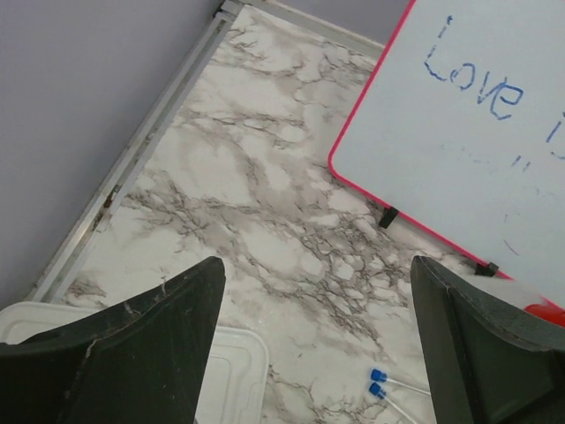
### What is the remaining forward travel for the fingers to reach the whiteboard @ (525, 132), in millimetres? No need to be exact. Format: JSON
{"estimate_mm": 274}

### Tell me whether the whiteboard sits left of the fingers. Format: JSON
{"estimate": false}

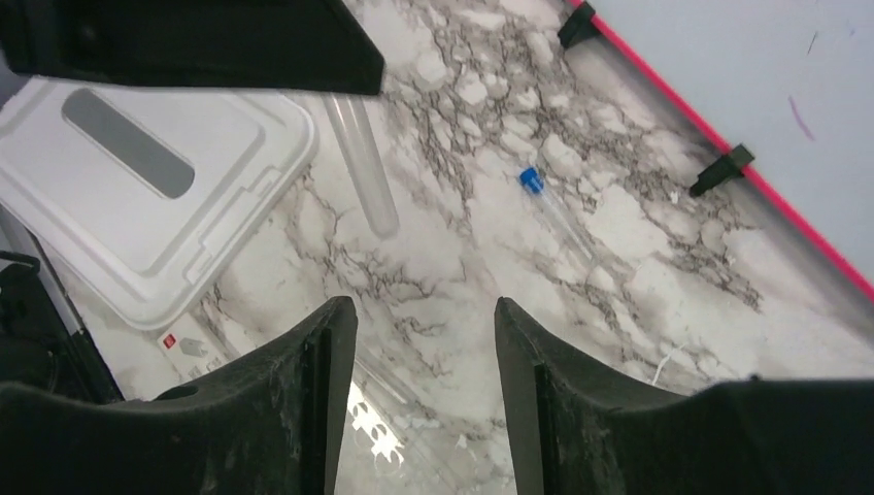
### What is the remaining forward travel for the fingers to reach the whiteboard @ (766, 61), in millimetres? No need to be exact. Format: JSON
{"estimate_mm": 175}

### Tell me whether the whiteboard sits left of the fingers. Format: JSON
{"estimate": false}

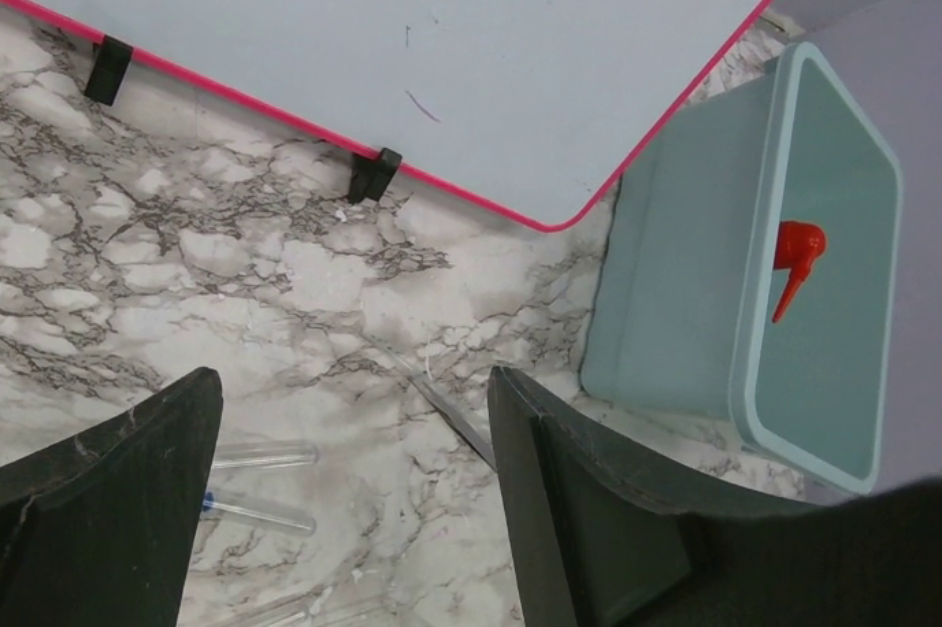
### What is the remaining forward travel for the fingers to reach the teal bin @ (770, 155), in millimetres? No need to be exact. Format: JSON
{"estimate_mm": 243}

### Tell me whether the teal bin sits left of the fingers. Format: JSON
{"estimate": false}

